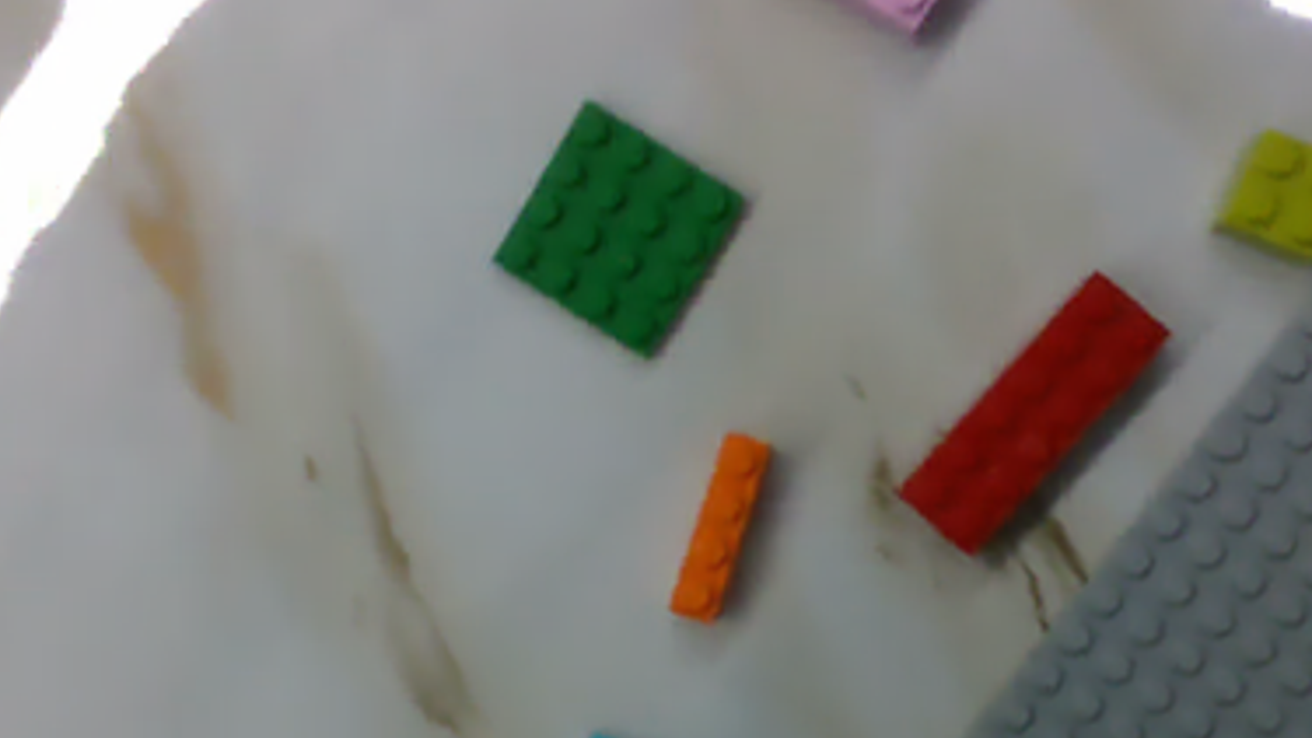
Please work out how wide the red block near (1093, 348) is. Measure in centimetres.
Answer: 1.6 cm
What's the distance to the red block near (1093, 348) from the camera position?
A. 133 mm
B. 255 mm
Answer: B
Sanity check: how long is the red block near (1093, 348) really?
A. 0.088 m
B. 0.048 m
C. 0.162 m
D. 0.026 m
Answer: B
